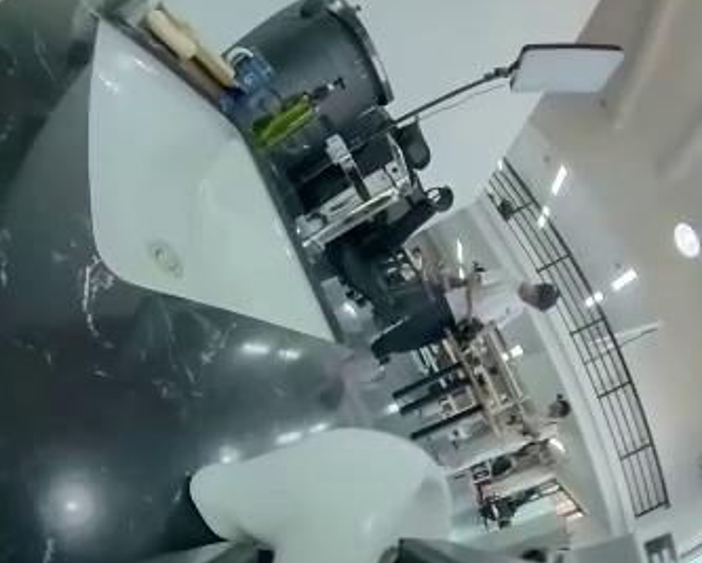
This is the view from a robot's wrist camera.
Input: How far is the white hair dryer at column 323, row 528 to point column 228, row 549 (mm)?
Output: 29
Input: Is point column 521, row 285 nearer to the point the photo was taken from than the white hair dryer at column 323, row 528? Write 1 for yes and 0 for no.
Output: 0
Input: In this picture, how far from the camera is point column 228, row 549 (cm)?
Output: 6.2
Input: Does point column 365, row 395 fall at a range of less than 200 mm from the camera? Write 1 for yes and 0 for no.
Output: 0
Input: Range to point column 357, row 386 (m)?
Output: 0.326
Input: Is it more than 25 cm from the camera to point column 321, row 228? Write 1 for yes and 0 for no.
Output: 1
